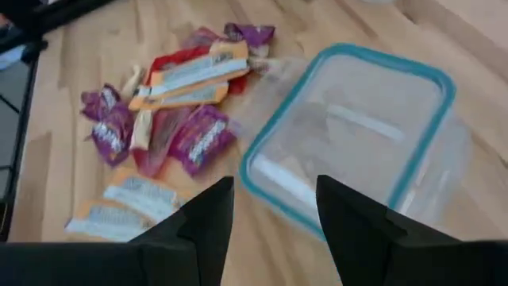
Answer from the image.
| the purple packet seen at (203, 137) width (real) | 8 centimetres |
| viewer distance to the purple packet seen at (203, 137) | 31 centimetres |
